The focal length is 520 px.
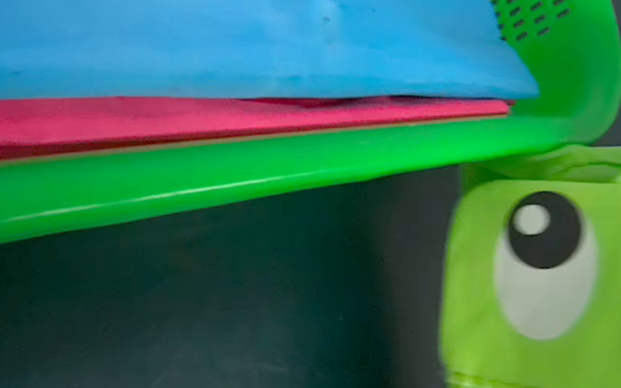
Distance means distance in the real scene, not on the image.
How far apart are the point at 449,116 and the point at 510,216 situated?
0.147 feet

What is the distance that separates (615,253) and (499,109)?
0.255 ft

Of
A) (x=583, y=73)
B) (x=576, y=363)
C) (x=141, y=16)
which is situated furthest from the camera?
(x=583, y=73)

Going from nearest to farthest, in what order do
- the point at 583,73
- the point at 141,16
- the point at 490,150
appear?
the point at 141,16
the point at 490,150
the point at 583,73

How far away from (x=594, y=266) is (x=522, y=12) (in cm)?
14.9

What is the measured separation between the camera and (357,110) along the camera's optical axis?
0.185 meters

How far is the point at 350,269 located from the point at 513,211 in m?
0.092

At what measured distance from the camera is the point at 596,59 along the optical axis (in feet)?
0.807

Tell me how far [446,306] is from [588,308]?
51 mm

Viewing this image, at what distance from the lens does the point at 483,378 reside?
18.8cm

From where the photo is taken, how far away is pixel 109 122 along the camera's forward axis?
0.139 metres

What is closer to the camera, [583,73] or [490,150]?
[490,150]

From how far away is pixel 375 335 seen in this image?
10.14 inches

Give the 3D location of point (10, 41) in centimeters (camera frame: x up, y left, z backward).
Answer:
(3.2, 6.6, -12.1)

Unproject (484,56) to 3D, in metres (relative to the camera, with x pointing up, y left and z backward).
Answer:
(0.055, -0.076, -0.224)

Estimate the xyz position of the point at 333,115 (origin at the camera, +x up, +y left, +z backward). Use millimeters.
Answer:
(25, -8, -177)

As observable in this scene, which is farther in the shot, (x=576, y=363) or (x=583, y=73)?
(x=583, y=73)

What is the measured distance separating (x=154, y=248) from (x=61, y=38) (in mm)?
105

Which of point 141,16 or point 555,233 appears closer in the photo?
point 141,16

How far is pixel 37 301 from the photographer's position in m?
0.193

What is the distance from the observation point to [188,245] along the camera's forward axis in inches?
8.82

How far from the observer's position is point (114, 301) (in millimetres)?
205

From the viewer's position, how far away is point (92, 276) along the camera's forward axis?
20.3 cm
